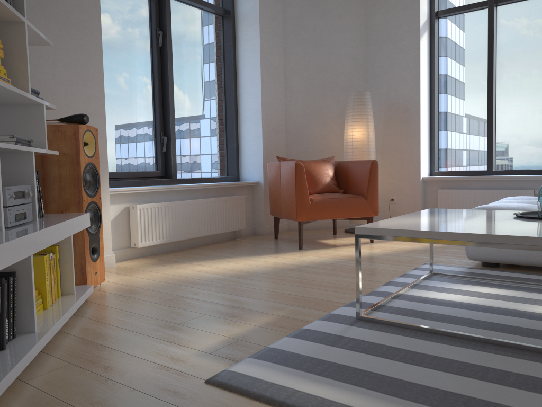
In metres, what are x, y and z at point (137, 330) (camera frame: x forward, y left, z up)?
(2.14, 0.61, -0.58)

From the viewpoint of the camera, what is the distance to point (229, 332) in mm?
2093

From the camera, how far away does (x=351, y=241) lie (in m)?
4.63

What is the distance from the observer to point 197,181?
4.82 metres

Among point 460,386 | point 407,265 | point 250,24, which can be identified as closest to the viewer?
point 460,386

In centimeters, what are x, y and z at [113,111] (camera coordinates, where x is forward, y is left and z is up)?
(415, 140, 81)

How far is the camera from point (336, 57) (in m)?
5.52

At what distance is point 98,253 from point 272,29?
338 centimetres

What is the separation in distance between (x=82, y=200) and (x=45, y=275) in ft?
2.15

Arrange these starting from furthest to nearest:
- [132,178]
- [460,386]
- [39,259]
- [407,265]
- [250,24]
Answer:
[250,24] > [132,178] > [407,265] > [39,259] > [460,386]

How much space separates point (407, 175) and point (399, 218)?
3.04m

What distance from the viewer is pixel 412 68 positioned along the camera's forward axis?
5255mm

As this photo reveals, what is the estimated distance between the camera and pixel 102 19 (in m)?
4.05

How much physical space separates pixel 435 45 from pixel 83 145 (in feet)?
14.1

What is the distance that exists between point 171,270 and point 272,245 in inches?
49.9

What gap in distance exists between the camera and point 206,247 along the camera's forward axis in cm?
449

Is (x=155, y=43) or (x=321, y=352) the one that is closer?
(x=321, y=352)

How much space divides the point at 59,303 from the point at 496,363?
6.46 feet

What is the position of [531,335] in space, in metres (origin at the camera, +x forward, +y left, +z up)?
(1.93, -1.07, -0.54)

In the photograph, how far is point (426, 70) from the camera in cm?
536

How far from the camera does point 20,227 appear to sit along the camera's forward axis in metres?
2.00

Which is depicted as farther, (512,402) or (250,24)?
(250,24)

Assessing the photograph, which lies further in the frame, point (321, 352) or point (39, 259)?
point (39, 259)
